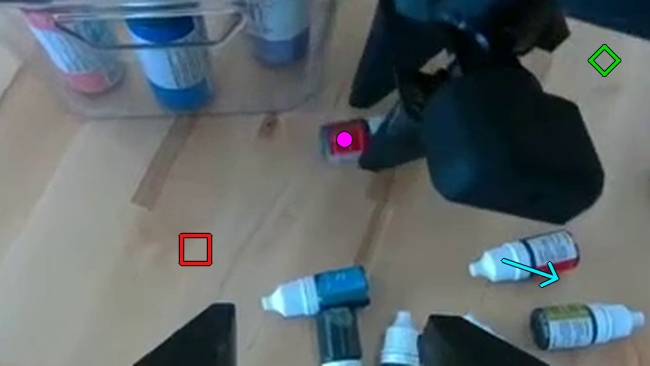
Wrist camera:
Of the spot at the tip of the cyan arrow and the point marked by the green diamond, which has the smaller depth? the spot at the tip of the cyan arrow
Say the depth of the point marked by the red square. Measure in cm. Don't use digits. thirty centimetres
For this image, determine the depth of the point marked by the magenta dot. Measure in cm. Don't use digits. thirty-three centimetres
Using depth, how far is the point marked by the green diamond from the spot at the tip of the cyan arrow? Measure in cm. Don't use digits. thirteen centimetres
